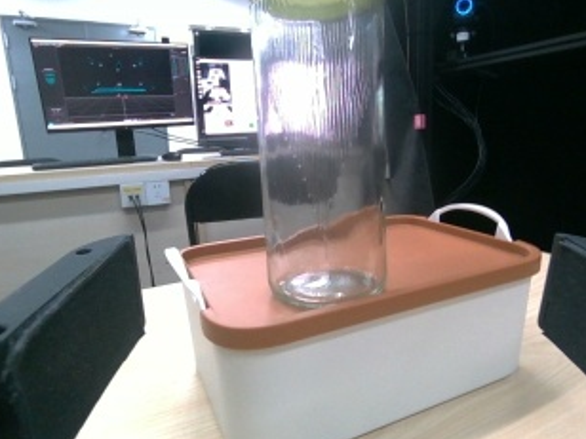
- Range to point (436, 113), in m? Number only.
= 1.62
- Order point (19, 189) and point (48, 12) by distance to the camera: which is closest?
= point (19, 189)
- If you stretched a string from point (352, 232) straight to point (571, 109), how long would it be, in m? Number only.
= 1.33
- Please tell me the depth of point (474, 297) as seen from the camera. Measure in m. Number only.
= 0.28
- So is point (299, 417) further from the camera than 0.4m, would you say?
= No.
